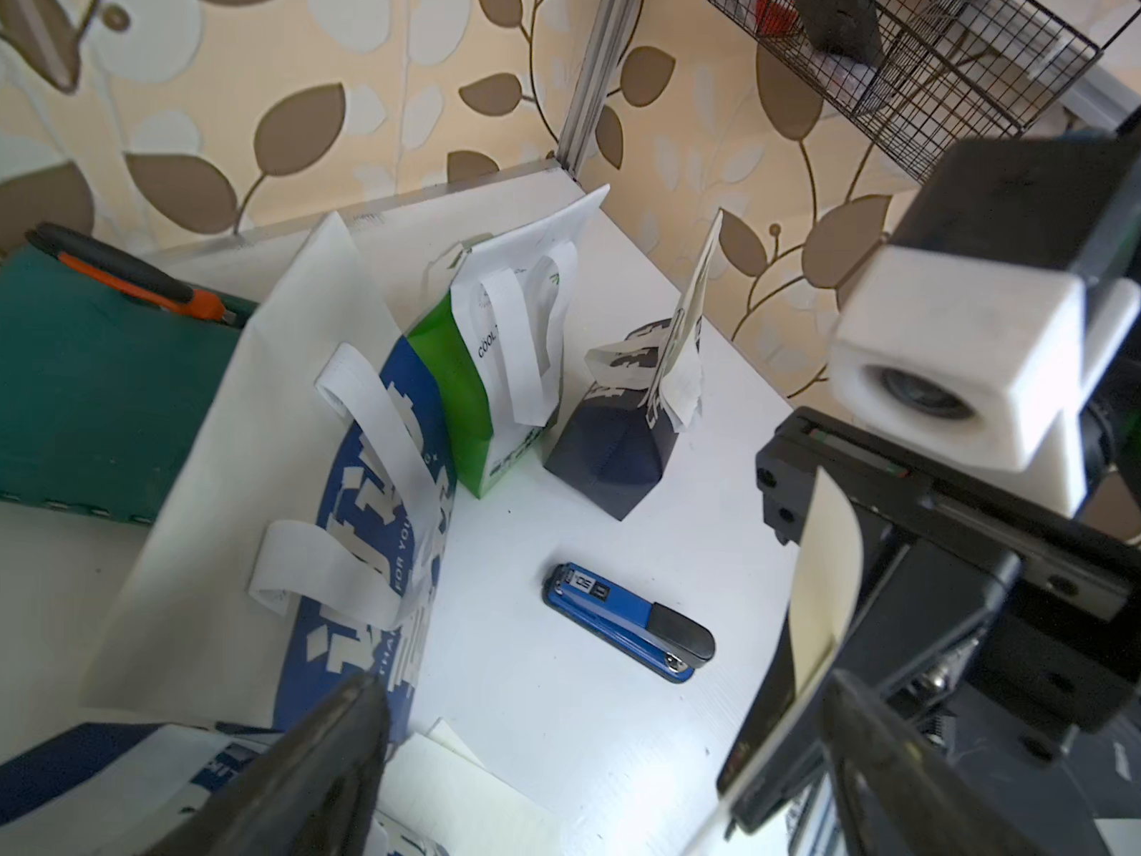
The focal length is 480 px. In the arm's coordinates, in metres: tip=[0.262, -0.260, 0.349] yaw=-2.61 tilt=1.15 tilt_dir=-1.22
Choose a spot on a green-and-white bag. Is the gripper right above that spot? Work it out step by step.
Green-and-white bag: pixel (483, 383)
Going straight down, the gripper lands at: (432, 779)
Gap right in the image ≈ -0.025 m (measured parallel to the ground, though from here the point appears right of the landing spot)
Gap up in the image ≈ 0.203 m
Image right, in the arm's axes = (cos(yaw), sin(yaw)) = (cos(-2.61), sin(-2.61)) = (-0.862, -0.507)
Image up, in the arm's axes = (-sin(yaw), cos(yaw)) = (0.507, -0.862)
Move = gap right · image right + gap up · image up = -0.025 · (-0.862, -0.507) + 0.203 · (0.507, -0.862) = (0.124, -0.162) m
New position = tip + move = (0.262, -0.260) + (0.124, -0.162) = (0.386, -0.422) m
Distance to move = √(0.124² + (-0.162)²) = 0.204 m
Lined up (within 0.02 m)? 0.204 ≥ 0.02, so no
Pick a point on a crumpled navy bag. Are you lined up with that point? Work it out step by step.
Crumpled navy bag: pixel (617, 457)
Going straight down, the gripper lands at: (432, 779)
Gap right in the image ≈ 0.107 m
Gap up in the image ≈ 0.224 m
Image right, in the arm's axes = (cos(yaw), sin(yaw)) = (cos(-2.61), sin(-2.61)) = (-0.862, -0.507)
Image up, in the arm's axes = (-sin(yaw), cos(yaw)) = (0.507, -0.862)
Move = gap right · image right + gap up · image up = 0.107 · (-0.862, -0.507) + 0.224 · (0.507, -0.862) = (0.021, -0.247) m
New position = tip + move = (0.262, -0.260) + (0.021, -0.247) = (0.283, -0.507) m
Distance to move = √(0.021² + (-0.247)²) = 0.248 m
Lined up (within 0.02 m)? 0.248 ≥ 0.02, so no
